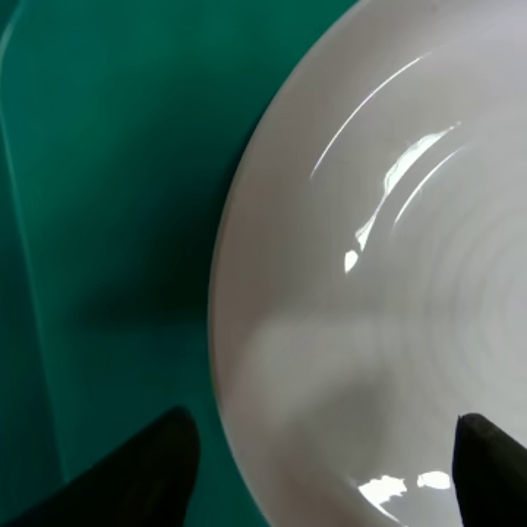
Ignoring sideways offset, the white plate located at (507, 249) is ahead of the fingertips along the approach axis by 5 cm.
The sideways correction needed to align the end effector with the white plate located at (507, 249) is 5 cm right.
